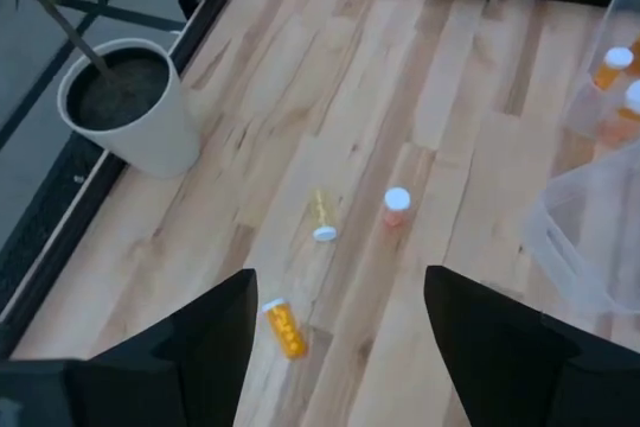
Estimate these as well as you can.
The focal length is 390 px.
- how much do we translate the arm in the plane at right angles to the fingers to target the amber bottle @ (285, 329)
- Left 3.2 cm and down 20.7 cm.
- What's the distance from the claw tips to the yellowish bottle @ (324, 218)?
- 36.9 cm.
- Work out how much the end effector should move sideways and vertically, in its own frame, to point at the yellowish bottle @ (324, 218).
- Right 1.4 cm and down 10.9 cm.
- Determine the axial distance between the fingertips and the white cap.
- 29.5 cm.
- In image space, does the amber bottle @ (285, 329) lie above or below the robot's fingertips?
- Below.
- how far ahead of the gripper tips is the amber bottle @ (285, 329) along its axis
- 26.3 cm.
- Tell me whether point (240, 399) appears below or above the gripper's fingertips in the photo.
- Below.
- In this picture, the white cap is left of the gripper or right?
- Right.
